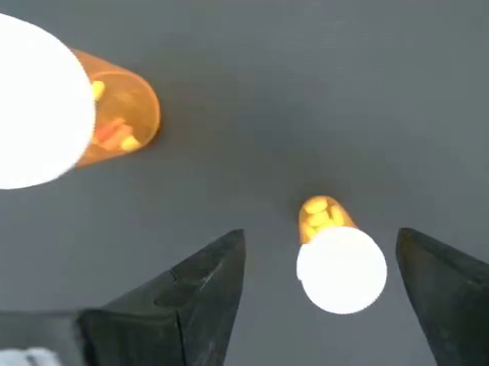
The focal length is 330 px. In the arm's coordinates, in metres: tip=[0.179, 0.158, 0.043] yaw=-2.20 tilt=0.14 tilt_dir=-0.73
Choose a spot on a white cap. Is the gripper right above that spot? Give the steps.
White cap: at (340, 262)
Spot straight below the gripper: (320, 241)
Offset right in the image ≈ 0.004 m
Offset up in the image ≈ 0.000 m
Image right, in the arm's axes = (cos(yaw), sin(yaw)) = (cos(-2.20), sin(-2.20)) = (-0.589, -0.808)
Image up, in the arm's axes = (-sin(yaw), cos(yaw)) = (0.808, -0.589)
Move = offset right × image right + offset up × image up = 0.004 × (-0.589, -0.808) + 0.000 × (0.808, -0.589) = (-0.002, -0.003) m
Goal = tip + move = (0.179, 0.158) + (-0.002, -0.003) = (0.177, 0.155) m
Length of the move = √((-0.002)² + (-0.003)²) = 0.004 m
Lined up (within 0.02 m)? 0.004 < 0.02, so yes
